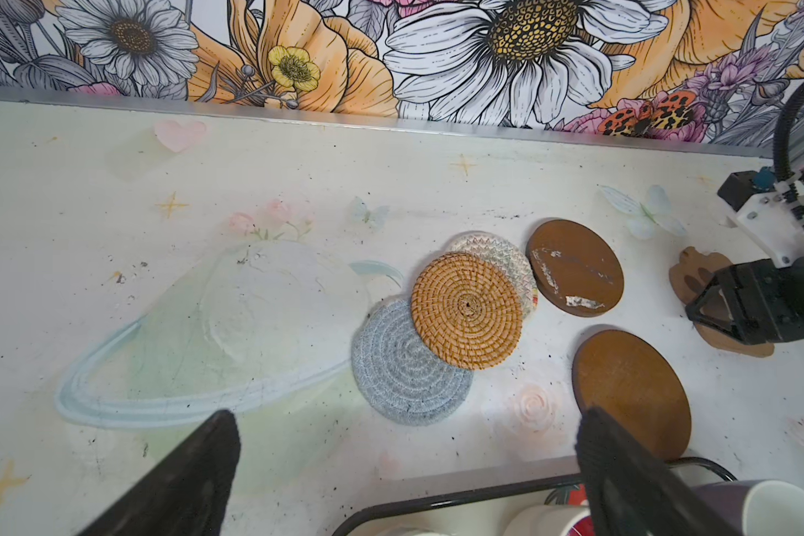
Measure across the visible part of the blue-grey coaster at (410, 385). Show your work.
Physical size ≈ 6.5 cm
Edge pixels: (368, 401), (428, 348)
Apparent size = sqrt((428 - 368)^2 + (401 - 348)^2) = 80 px
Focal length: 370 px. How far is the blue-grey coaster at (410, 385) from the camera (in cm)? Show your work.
Depth = focal length * physical size / apparent size = 370 * 6.5 / 80 = 30.1 cm
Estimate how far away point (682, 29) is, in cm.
46.8
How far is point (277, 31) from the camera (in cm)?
42.0
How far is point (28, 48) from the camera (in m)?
0.409
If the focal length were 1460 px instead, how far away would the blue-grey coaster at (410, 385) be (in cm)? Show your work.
Depth = focal length * physical size / apparent size = 1460 * 6.5 / 80 = 118.6 cm
